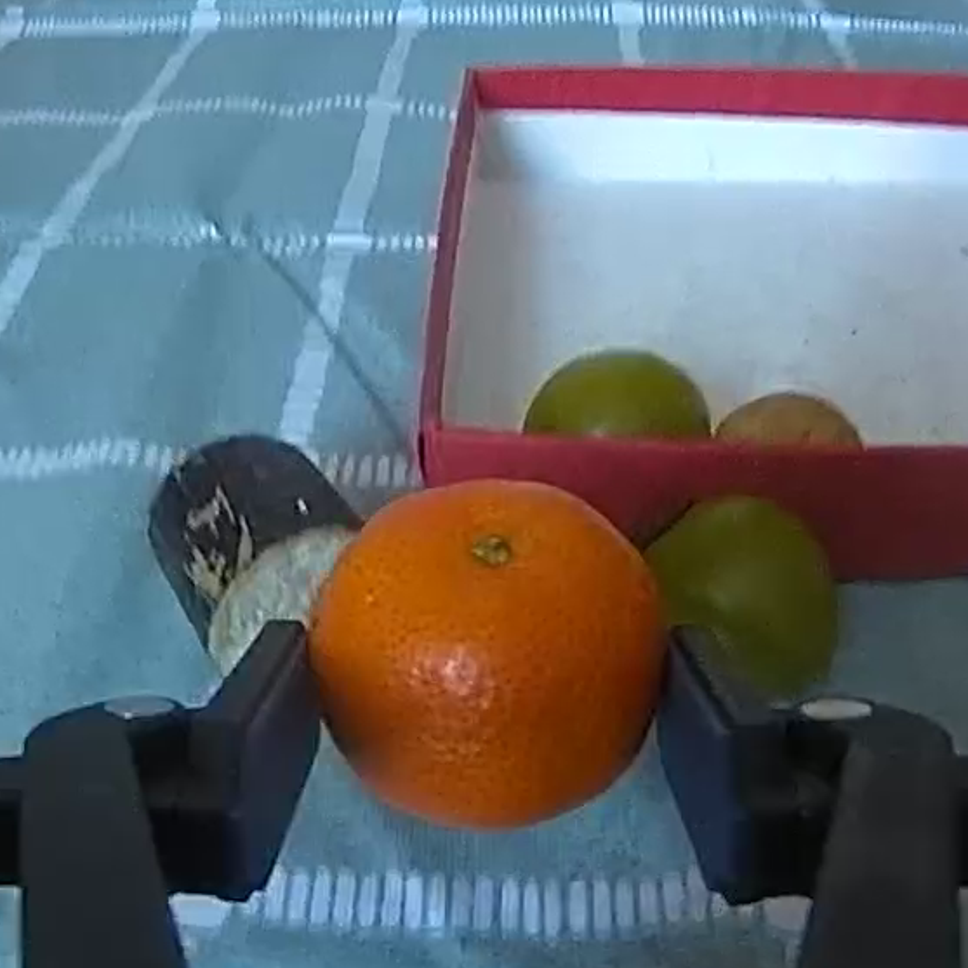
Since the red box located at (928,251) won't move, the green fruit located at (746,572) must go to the right in the image to meet it.
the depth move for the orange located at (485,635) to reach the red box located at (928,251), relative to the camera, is farther
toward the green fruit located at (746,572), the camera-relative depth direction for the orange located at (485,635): farther
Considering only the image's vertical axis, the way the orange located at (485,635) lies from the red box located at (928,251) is down.
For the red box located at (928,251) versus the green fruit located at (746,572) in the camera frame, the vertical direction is up.
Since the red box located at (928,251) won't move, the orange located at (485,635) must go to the right in the image to meet it.
